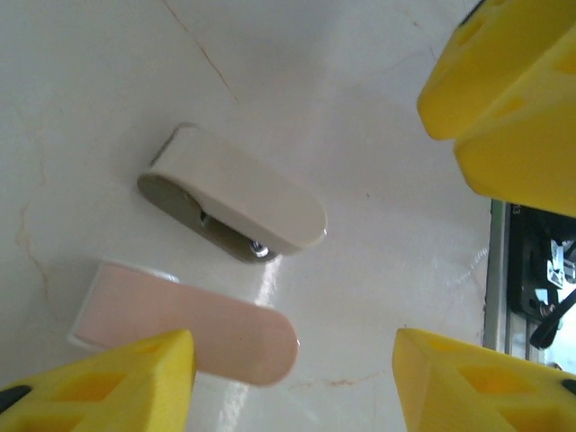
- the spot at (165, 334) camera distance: 8.8 cm
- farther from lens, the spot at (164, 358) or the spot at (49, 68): The spot at (49, 68)
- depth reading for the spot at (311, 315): 16.9 cm
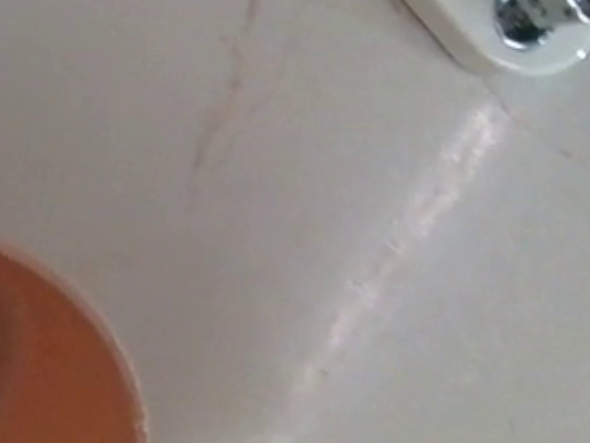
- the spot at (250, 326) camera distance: 11.9 cm
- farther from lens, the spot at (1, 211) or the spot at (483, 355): The spot at (483, 355)
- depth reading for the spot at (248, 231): 11.7 cm
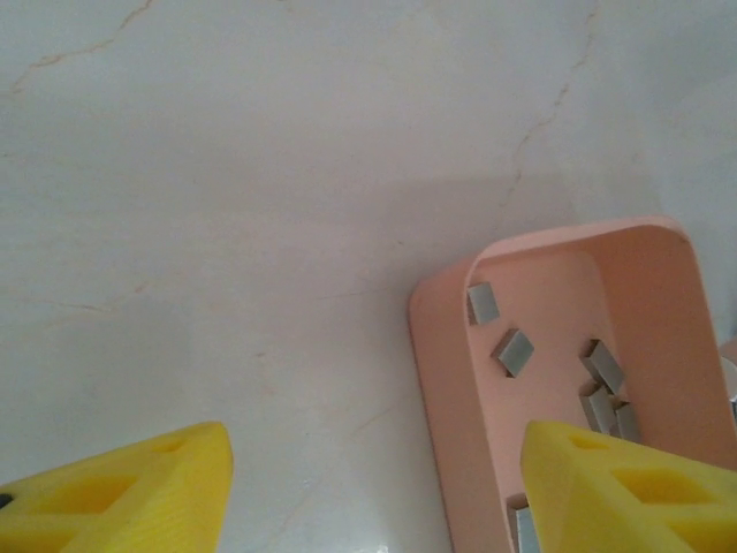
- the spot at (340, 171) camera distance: 17.3 cm
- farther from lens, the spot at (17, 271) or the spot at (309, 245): The spot at (309, 245)
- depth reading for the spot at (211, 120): 15.3 cm
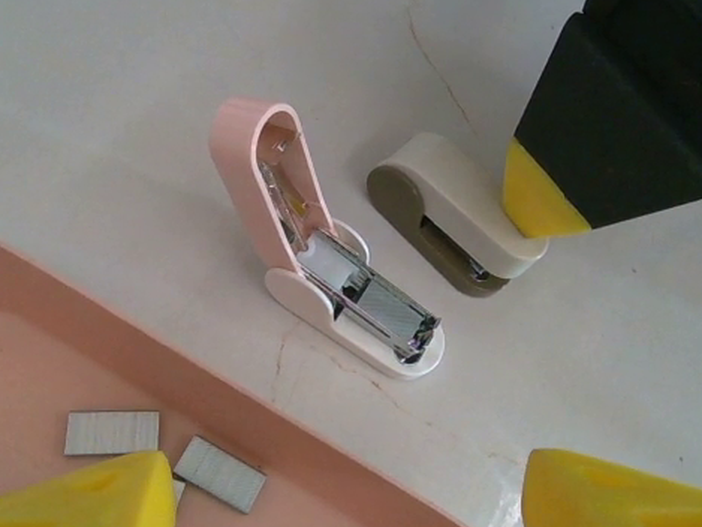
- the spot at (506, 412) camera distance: 21.4 cm
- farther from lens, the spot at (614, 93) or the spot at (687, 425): The spot at (687, 425)
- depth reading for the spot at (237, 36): 24.4 cm
